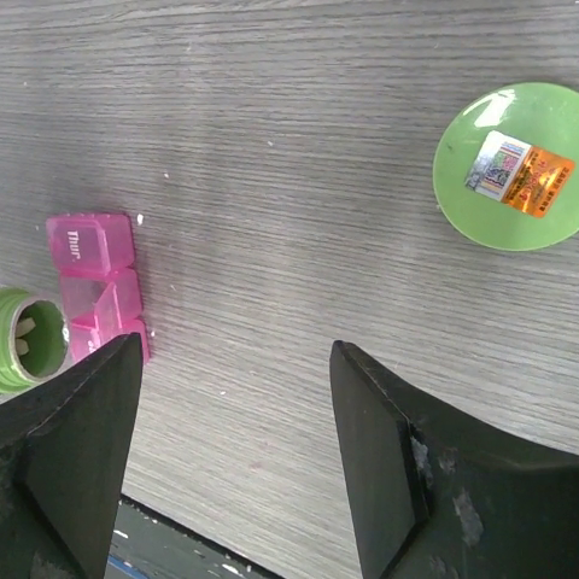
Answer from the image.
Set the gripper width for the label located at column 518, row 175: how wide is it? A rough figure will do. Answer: 17 mm
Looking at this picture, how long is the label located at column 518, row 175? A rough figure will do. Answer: 25 mm
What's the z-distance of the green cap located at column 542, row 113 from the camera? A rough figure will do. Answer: 145 mm
